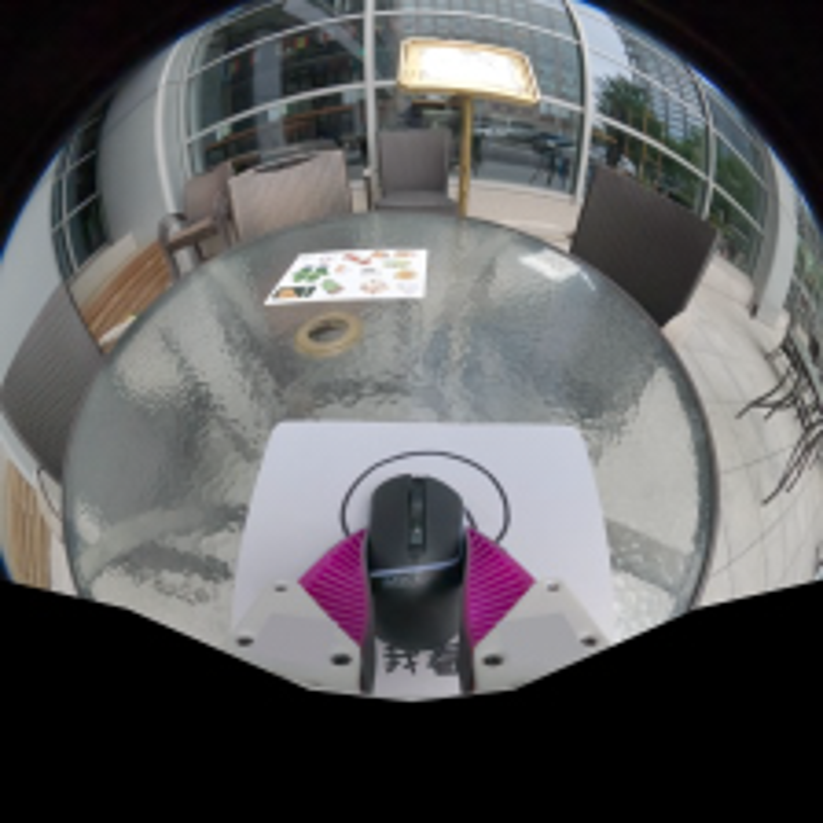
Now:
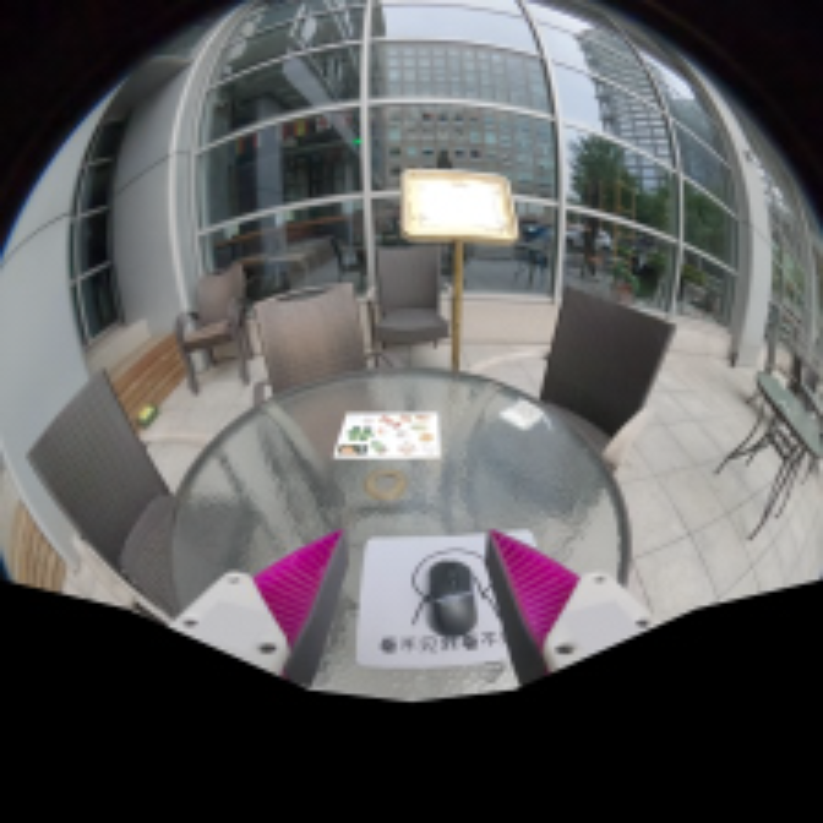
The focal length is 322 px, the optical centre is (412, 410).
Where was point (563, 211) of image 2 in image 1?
[589, 118]
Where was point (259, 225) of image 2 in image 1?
[252, 123]
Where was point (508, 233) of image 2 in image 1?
[528, 94]
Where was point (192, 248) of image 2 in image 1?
[181, 158]
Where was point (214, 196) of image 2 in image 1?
[205, 107]
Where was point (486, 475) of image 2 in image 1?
[498, 328]
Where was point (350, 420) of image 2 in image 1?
[302, 261]
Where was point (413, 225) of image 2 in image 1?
[412, 79]
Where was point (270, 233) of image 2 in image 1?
[265, 129]
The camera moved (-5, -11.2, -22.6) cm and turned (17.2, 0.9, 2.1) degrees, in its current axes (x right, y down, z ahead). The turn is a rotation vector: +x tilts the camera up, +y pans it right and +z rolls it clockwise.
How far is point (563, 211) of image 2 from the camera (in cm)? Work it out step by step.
In image 1: (589, 118)
Lens distortion: too large to triangulate
Estimated depth ≈ 229.9 cm
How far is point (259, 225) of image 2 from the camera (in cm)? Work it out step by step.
In image 1: (252, 123)
Lens distortion: too large to triangulate
Estimated depth ≈ 250.0 cm
